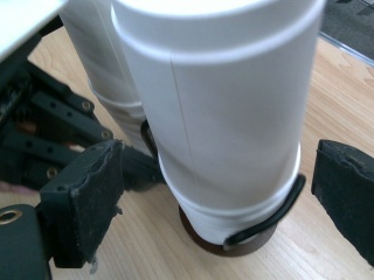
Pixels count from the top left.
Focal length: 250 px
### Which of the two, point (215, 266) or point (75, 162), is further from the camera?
point (215, 266)

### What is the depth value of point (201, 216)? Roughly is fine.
156 millimetres

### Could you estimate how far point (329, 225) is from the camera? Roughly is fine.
254 millimetres

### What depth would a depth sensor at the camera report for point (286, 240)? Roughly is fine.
254 millimetres

